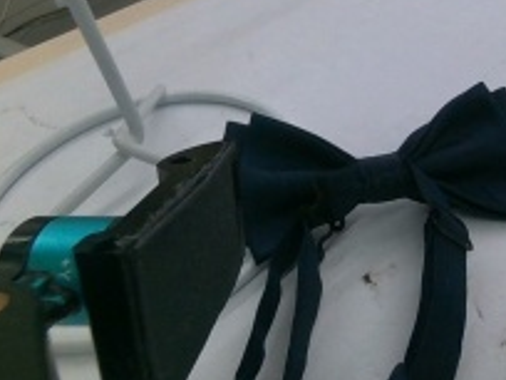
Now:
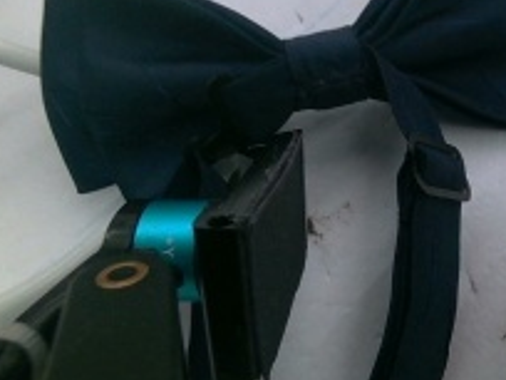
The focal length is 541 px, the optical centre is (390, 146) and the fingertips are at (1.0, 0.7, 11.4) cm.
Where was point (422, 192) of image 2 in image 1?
[437, 232]
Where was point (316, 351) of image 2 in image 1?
[372, 353]
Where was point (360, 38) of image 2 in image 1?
[401, 156]
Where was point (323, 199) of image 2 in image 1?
[377, 262]
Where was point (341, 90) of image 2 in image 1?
[389, 185]
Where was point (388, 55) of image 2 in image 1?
[419, 166]
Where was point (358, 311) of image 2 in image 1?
[397, 328]
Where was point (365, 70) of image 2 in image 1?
[404, 173]
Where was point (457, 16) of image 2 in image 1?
[459, 144]
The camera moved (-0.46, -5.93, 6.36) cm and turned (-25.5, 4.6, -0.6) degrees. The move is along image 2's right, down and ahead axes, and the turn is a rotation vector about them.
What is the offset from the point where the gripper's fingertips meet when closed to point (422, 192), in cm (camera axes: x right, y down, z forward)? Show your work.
Match in image 1: (437, 232)
Lens distortion: small
With the camera's turn undone = (437, 232) rotated by (25.5, -4.6, 0.6) degrees = (394, -14)
Disparity in y = -14 − 192 = -206 px
Pixels from centre = -14 − 146 = -160 px
Depth = (focal length × move down − pixels from centre × move ahead) / disparity = (541 × (-5.93) − (-160) × 6.36) / (-206) = (-3208.13 − (-1017.6)) / (-206) = -2190.53 / (-206) = 10.6 cm
Right of the camera = (x − centre x) × depth / focal length = (422 − 390) × 10.6 / 541 = 0.6 cm
Down from the camera = (y − centre y) × depth / focal length = (192 − 146) × 10.6 / 541 = 0.9 cm
From the fingertips = (right, down, depth) − fingertips = (0.6, 0.9, 10.6) − (1.0, 0.7, 11.4) = (-0.4, 0.2, -0.8) cm
Between the fingers? yes
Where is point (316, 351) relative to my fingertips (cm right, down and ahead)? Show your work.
Match in image 1: (372, 353)
Lens distortion: small
With the camera's turn undone = (372, 353) rotated by (25.5, -4.6, 0.6) degrees = (329, 103)
Disparity in y = 103 − 351 = -248 px
Pixels from centre = 103 − 146 = -43 px
Depth = (focal length × move down − pixels from centre × move ahead) / disparity = (541 × (-5.93) − (-43) × 6.36) / (-248) = (-3208.13 − (-273.48)) / (-248) = -2934.65 / (-248) = 11.8 cm
Right of the camera = (x − centre x) × depth / focal length = (316 − 390) × 11.8 / 541 = -1.6 cm
Down from the camera = (y − centre y) × depth / focal length = (351 − 146) × 11.8 / 541 = 4.5 cm
From the fingertips = (right, down, depth) − fingertips = (-1.6, 4.5, 11.8) − (1.0, 0.7, 11.4) = (-2.6, 3.8, 0.4) cm
Between the fingers? no
